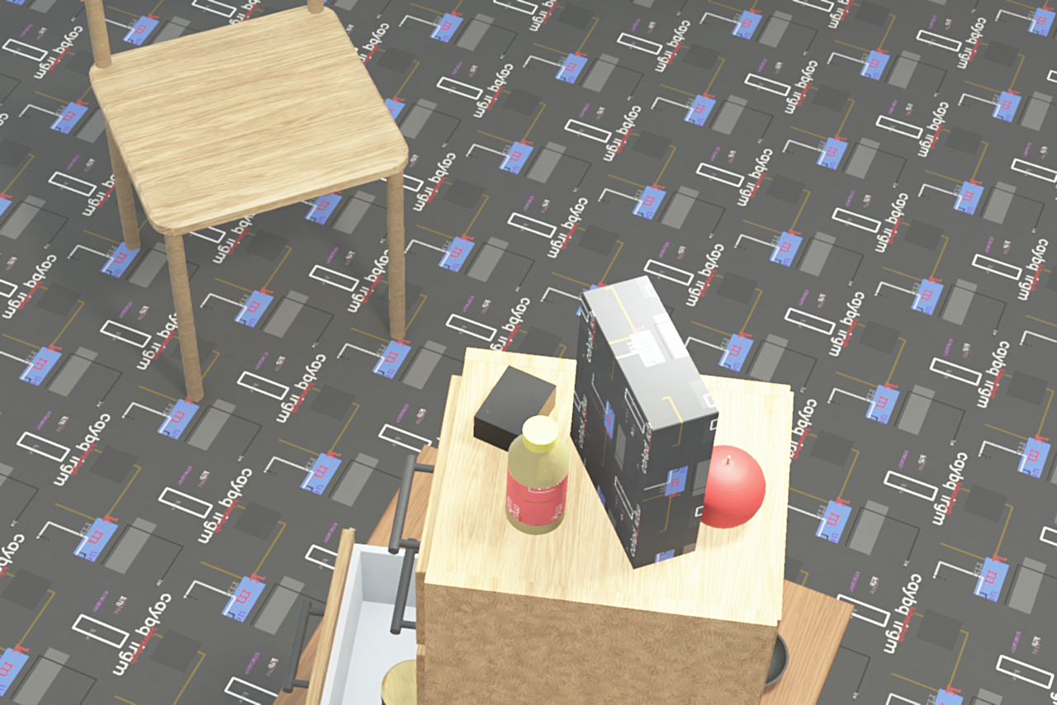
Question: Length of the straight line joining point (850, 170) and the block @ (512, 407)?
Answer: 2.33 metres.

Question: depth from camera for the block @ (512, 407)
Answer: 1.93 metres.

Question: Can you tell how far point (774, 665) is from the camera?
Answer: 2.46 metres.

Question: If I'm looking through this camera, how far away is point (447, 429)?
Answer: 1.97 metres.

Question: the bottle @ (537, 478) vs point (850, 170), which is further away
Answer: Point (850, 170).

Question: So how far is the bottle @ (537, 478) from the box @ (642, 421)?
Answer: 0.14 metres.

Question: How far is the box @ (642, 421) from me, looking through this camera?
Answer: 1.72 metres.

Question: Give me the range from the camera to point (776, 496).
Answer: 1.91 metres.

